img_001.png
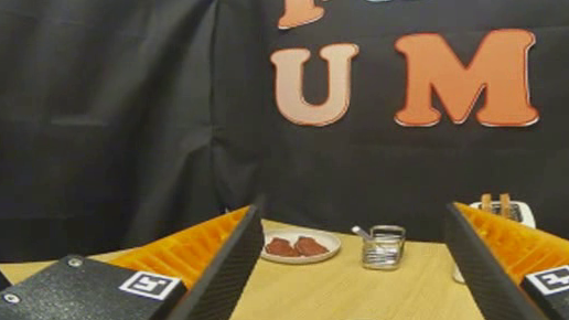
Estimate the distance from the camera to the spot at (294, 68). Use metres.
1.23 metres
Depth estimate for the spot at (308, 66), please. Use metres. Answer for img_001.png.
1.19 metres
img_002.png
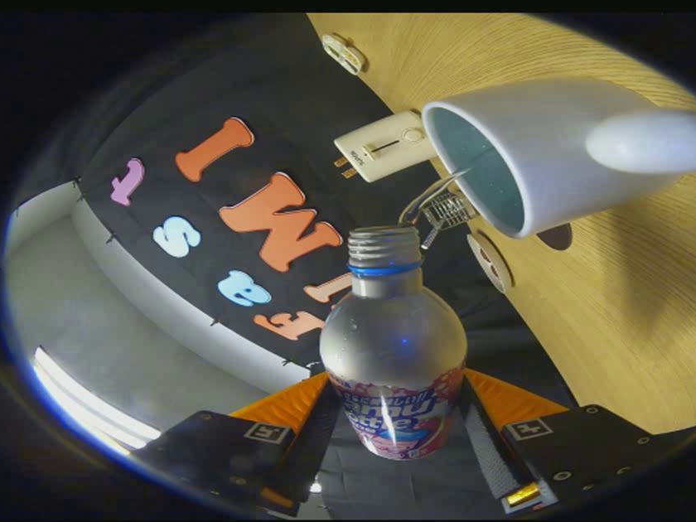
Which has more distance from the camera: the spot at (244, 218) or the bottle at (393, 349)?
The spot at (244, 218)
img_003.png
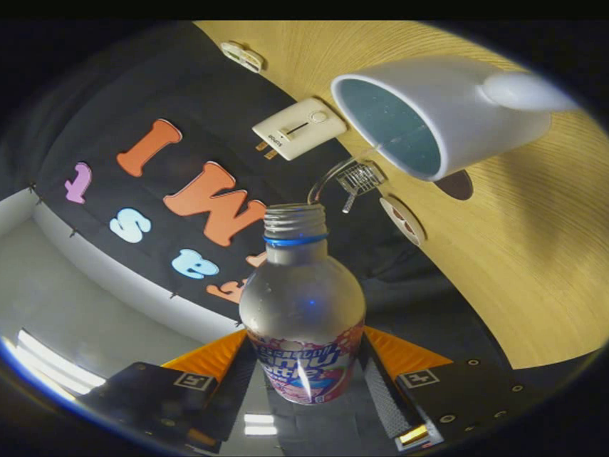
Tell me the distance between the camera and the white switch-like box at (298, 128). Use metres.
0.41 metres
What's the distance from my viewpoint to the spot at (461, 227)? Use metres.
0.30 metres
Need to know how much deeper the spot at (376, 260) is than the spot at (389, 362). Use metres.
1.31 metres
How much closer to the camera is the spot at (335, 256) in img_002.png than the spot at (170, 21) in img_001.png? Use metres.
0.29 metres
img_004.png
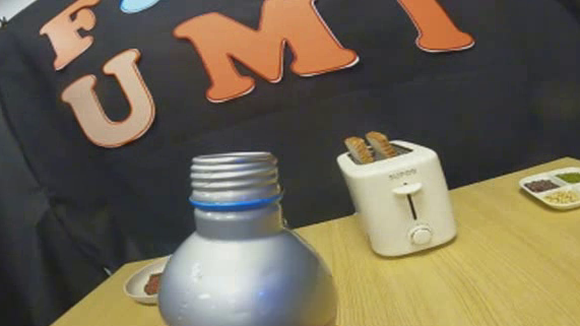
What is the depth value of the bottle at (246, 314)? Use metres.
0.09 metres
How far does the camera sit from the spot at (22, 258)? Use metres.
0.90 metres
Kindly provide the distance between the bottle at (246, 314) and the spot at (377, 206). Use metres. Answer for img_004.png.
0.38 metres
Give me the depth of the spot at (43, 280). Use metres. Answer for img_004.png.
0.93 metres
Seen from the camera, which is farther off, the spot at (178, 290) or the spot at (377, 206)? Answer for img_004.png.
The spot at (377, 206)
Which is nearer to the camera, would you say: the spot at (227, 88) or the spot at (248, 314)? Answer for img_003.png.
The spot at (248, 314)
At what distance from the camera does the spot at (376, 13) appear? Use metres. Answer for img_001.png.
0.98 metres
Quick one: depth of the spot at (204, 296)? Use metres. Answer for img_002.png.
1.11 metres
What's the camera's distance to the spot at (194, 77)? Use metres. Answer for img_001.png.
1.47 metres
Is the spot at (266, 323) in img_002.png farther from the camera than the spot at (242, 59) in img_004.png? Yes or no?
Yes
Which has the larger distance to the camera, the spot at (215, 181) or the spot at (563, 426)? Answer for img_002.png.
The spot at (215, 181)
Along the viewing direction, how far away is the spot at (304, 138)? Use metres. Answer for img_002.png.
0.71 metres
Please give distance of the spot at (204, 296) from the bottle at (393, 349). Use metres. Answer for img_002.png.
1.24 metres
